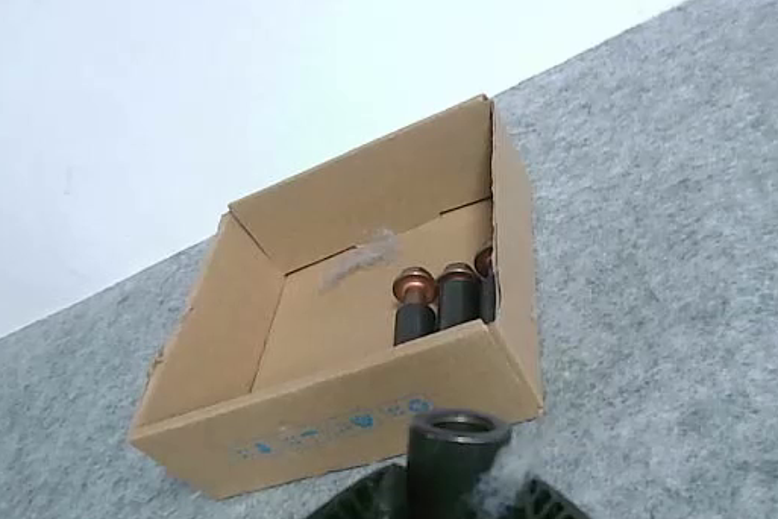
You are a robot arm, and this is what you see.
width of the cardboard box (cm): 15.8
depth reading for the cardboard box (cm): 24.2
